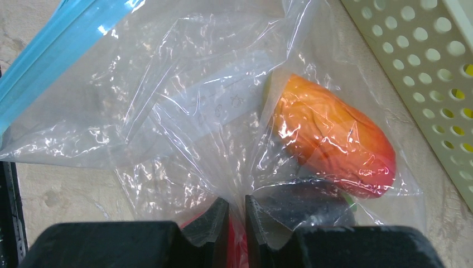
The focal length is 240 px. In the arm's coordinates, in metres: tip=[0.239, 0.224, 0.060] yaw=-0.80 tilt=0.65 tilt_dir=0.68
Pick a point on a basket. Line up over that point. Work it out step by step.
Basket: at (416, 30)
Spot straight below the gripper: (233, 178)
Gap right in the image ≈ 0.110 m
Gap up in the image ≈ 0.099 m
Image right, in the arm's axes = (cos(yaw), sin(yaw)) = (cos(-0.80), sin(-0.80)) = (0.697, -0.717)
Image up, in the arm's axes = (-sin(yaw), cos(yaw)) = (0.717, 0.697)
Move = gap right · image right + gap up · image up = 0.110 · (0.697, -0.717) + 0.099 · (0.717, 0.697) = (0.148, -0.010) m
New position = tip + move = (0.239, 0.224) + (0.148, -0.010) = (0.387, 0.214) m
Length of the move = √(0.148² + (-0.010)²) = 0.148 m
Lined up before moving (within 0.02 m)? 0.148 ≥ 0.02, so no
